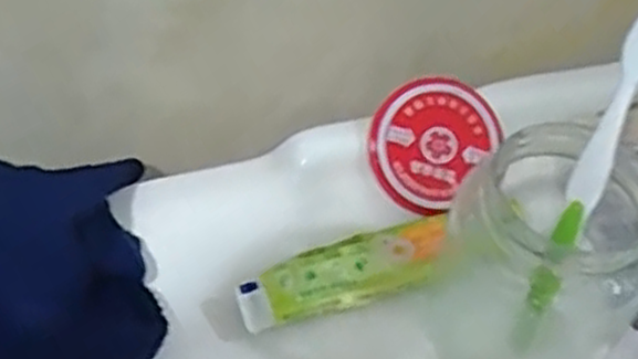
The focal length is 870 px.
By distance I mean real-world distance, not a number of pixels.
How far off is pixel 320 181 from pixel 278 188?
0.85 inches

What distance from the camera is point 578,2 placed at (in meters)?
0.482

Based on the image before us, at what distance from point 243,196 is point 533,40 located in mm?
190

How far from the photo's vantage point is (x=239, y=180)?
44.6 centimetres

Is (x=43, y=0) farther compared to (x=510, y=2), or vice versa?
(x=510, y=2)

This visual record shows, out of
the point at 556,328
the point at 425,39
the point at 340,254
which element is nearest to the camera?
the point at 556,328

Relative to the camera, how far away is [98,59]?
0.430m

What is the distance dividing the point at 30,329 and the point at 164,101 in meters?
0.147

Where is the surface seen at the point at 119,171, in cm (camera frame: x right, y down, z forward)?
(-10.1, -0.4, 43.7)

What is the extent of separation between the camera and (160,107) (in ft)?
1.487

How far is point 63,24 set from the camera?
0.413 metres

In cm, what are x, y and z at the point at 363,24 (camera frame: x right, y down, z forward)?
(2.3, -8.2, 45.7)

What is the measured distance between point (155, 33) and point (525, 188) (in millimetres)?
207

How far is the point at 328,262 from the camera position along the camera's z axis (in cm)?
41.4

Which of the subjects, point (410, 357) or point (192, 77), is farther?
point (192, 77)

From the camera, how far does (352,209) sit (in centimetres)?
44.1

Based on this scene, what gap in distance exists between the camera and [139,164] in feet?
1.507

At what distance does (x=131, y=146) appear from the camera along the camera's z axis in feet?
1.501

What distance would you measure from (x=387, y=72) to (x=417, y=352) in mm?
161

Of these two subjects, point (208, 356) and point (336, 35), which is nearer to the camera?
point (208, 356)

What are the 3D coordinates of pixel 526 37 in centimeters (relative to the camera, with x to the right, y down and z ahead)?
(11.8, -8.1, 49.0)

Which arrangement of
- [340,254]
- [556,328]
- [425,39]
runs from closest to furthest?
[556,328] < [340,254] < [425,39]

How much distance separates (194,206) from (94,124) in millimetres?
69
